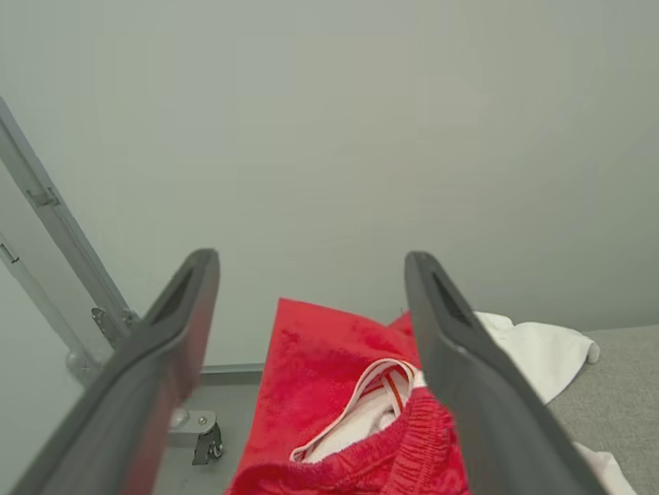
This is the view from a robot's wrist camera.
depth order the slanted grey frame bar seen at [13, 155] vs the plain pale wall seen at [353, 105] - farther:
slanted grey frame bar
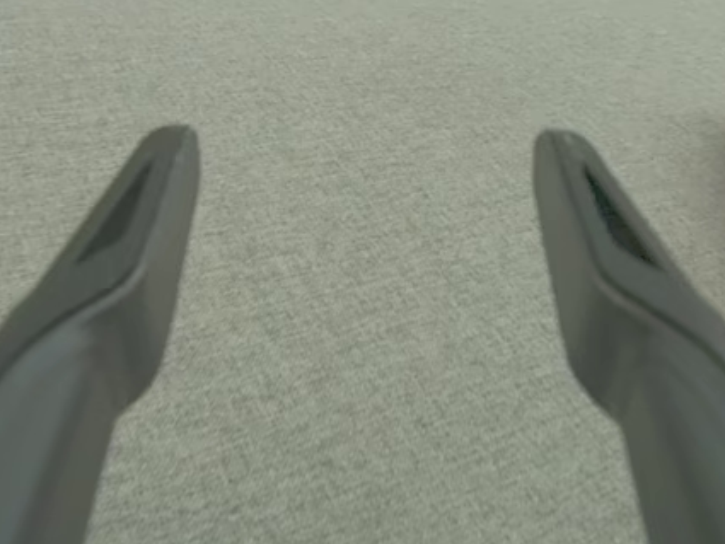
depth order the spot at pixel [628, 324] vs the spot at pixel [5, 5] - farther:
spot at pixel [5, 5]
